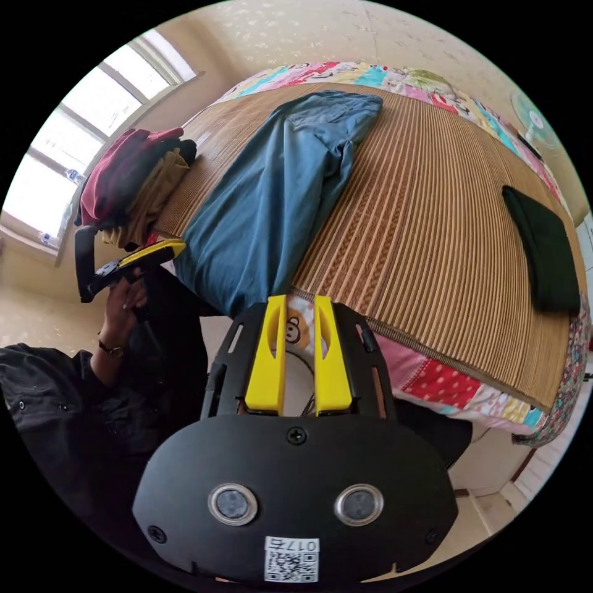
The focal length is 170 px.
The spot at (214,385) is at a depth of 6.4 centimeters.
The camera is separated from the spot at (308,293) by 21.2 centimeters.
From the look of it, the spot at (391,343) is 17.9 centimeters from the camera.
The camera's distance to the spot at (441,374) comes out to 15.7 centimeters.
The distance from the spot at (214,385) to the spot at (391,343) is 18.4 centimeters.
